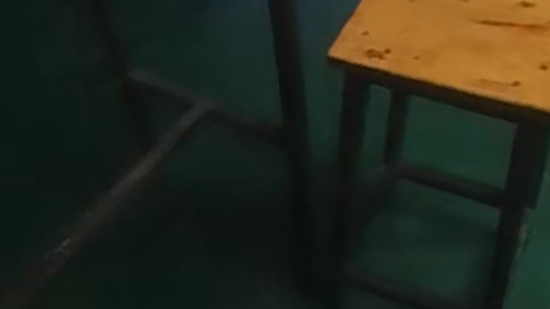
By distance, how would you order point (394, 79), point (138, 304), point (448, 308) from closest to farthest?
point (394, 79) < point (448, 308) < point (138, 304)

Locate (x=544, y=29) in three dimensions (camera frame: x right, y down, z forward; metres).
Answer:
(0.355, -0.165, 0.956)

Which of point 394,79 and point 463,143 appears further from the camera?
point 463,143

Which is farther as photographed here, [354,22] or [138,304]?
[138,304]

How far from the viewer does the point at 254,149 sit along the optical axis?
53.96 inches

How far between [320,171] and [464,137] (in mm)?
277

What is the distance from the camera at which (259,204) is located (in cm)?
143.2

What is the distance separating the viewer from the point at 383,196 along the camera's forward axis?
1.473 m

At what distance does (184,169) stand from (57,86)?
0.636 meters

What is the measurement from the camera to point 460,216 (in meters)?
1.374

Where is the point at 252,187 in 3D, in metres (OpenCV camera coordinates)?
(-0.042, 0.063, 1.418)

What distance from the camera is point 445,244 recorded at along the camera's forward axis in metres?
1.360

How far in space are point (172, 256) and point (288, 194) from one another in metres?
0.265

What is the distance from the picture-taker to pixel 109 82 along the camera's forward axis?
1850mm

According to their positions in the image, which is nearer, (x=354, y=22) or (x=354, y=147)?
(x=354, y=22)

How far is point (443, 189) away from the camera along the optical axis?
4.675ft

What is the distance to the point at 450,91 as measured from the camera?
0.894m

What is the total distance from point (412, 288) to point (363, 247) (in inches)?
5.27

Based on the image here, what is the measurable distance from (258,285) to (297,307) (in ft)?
0.285

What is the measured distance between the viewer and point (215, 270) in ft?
4.837

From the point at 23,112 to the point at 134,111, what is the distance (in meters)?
0.362

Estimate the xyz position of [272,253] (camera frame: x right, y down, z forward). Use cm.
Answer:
(-0.4, 19.1, 144.8)

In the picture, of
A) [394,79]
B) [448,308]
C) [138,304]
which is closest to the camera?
[394,79]
